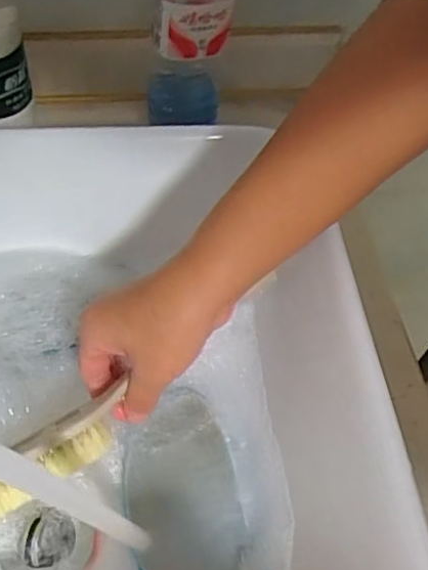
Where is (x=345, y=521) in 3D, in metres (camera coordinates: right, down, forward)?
(0.076, 0.139, 0.349)

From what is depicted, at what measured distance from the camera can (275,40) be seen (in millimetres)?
594

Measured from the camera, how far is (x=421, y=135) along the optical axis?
31.5 cm

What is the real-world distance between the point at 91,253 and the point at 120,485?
0.17m

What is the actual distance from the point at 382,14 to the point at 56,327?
26.5 cm

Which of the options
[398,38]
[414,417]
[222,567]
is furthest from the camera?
[414,417]

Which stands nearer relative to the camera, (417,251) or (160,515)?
(160,515)

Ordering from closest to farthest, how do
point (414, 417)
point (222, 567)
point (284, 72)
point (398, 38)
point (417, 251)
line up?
1. point (398, 38)
2. point (222, 567)
3. point (414, 417)
4. point (284, 72)
5. point (417, 251)

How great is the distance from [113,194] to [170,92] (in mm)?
156

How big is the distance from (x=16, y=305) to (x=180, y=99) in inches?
9.86

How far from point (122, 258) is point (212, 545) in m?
0.20

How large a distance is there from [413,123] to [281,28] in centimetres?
32.9

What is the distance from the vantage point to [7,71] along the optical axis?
45.1 cm

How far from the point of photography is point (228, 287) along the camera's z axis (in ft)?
1.02

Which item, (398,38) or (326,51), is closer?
(398,38)

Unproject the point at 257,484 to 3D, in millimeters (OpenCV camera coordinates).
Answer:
(26, 122, 359)

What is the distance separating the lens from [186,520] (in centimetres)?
34.7

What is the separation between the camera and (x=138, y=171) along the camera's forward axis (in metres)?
0.41

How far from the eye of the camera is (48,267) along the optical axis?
40.5cm

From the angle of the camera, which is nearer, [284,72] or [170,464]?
[170,464]

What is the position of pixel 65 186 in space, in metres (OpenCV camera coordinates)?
(-0.105, -0.069, 0.404)

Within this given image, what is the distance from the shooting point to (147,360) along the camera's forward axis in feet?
1.03

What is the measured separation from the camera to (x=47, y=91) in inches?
22.88
